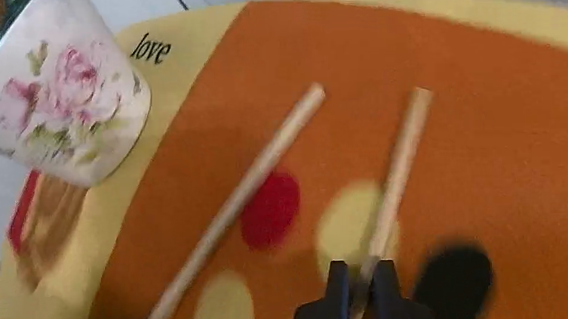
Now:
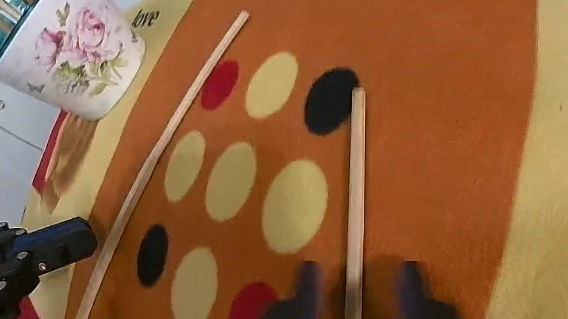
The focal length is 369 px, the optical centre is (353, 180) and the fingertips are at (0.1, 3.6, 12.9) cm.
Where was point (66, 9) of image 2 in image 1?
[42, 51]
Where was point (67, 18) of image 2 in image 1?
[44, 63]
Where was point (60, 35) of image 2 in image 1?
[33, 89]
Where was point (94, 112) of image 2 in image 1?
[81, 180]
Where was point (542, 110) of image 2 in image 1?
out of view
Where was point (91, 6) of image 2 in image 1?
[78, 45]
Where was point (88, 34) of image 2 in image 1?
[74, 86]
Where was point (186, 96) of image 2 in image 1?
[219, 214]
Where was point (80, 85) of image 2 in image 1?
[63, 153]
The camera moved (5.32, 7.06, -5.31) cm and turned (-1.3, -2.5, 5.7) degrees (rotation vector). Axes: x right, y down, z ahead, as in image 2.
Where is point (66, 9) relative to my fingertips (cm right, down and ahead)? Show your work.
Match in image 1: (42, 51)
Lens distortion: too large to triangulate
Estimated depth ≈ 18.0 cm
Right of the camera ≈ -20.3 cm
Down from the camera ≈ -12.1 cm
Offset = (right, down, depth) - fingertips = (-20.3, -12.1, 18.0) - (0.1, 3.6, 12.9) = (-20.4, -15.7, 5.1) cm
Between the fingers? no
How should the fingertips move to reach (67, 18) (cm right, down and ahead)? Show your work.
Match in image 1: (44, 63)
Lens distortion: too large to triangulate
Estimated depth ≈ 18.4 cm
Right of the camera ≈ -20.3 cm
Down from the camera ≈ -11.6 cm
Offset = (right, down, depth) - fingertips = (-20.3, -11.6, 18.4) - (0.1, 3.6, 12.9) = (-20.4, -15.2, 5.5) cm
Between the fingers? no
